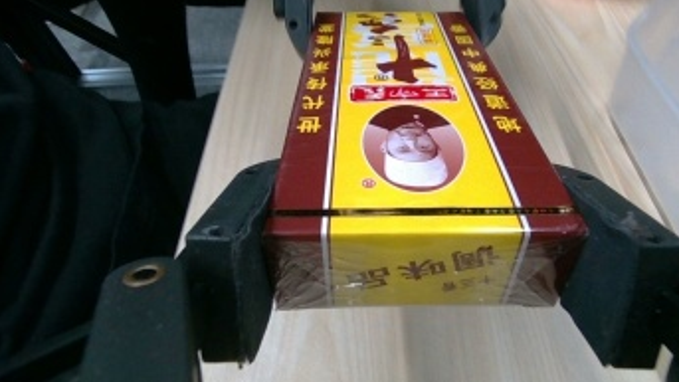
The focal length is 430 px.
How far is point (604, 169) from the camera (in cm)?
21.7
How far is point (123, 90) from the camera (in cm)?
128.4
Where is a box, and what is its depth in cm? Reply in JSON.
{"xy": [424, 216], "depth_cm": 7.4}
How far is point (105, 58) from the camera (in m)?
1.367
